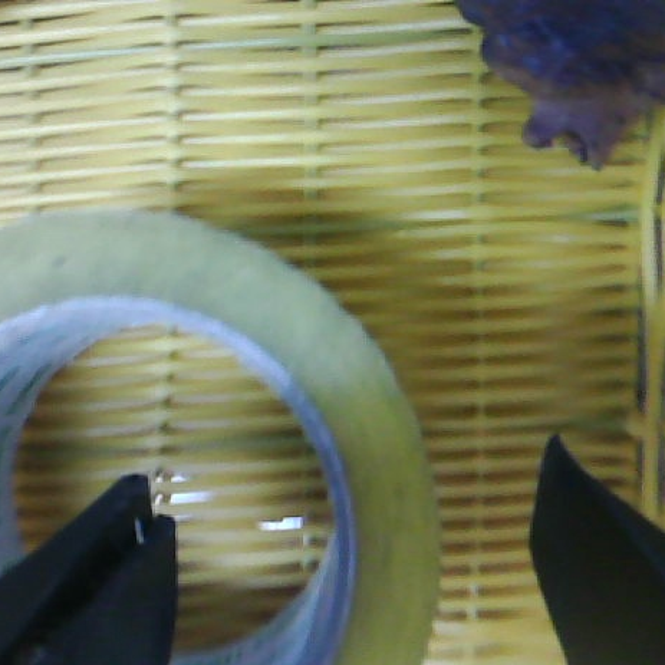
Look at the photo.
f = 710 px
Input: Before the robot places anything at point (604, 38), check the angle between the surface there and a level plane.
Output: 27°.
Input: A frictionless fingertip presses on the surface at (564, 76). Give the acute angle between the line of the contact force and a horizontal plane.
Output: 51°.
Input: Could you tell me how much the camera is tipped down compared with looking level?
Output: 87°.
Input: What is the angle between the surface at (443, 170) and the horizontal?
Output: 0°.
